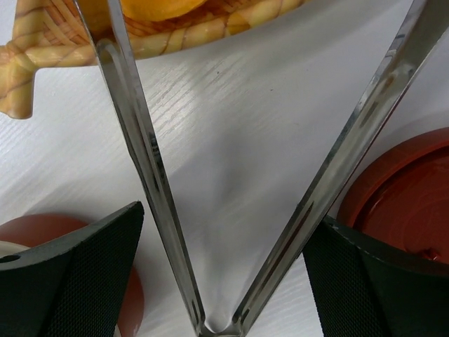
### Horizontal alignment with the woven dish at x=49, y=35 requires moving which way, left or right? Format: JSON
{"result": "left"}

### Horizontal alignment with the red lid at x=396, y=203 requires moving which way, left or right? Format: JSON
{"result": "right"}

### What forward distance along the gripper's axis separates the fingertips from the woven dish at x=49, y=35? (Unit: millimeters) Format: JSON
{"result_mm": 17}

